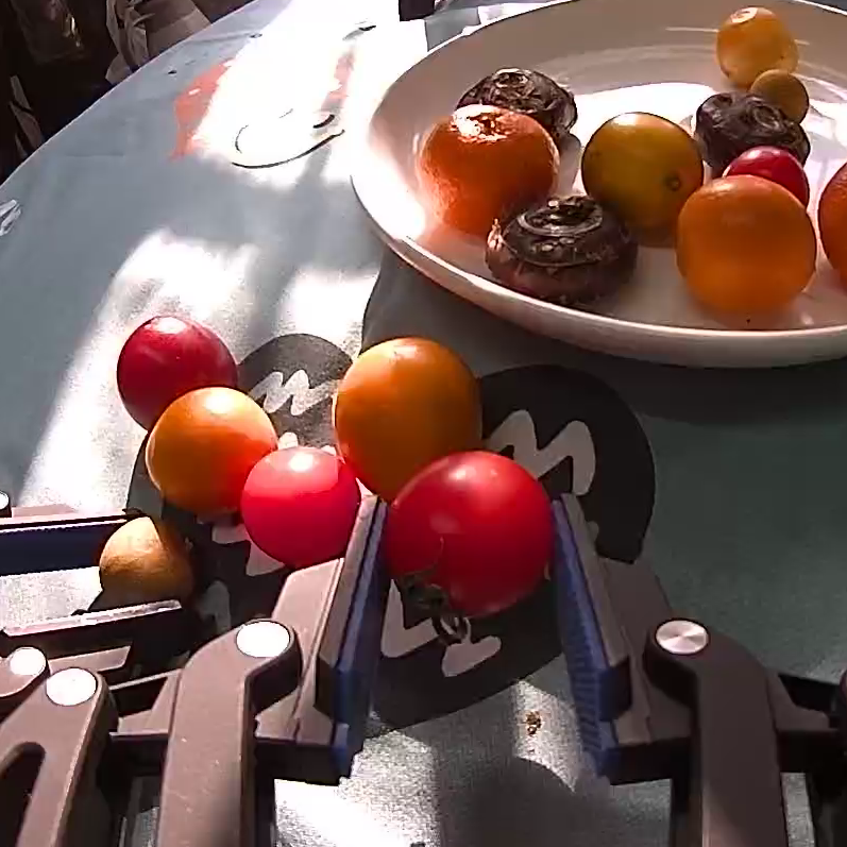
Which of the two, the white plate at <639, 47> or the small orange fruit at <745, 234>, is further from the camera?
The white plate, I'd say.

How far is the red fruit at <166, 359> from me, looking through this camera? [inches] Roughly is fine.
Looks like 7in.

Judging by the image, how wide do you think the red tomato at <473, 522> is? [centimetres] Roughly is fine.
Around 3cm, I'd say.

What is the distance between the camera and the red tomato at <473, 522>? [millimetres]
Looks like 106mm.

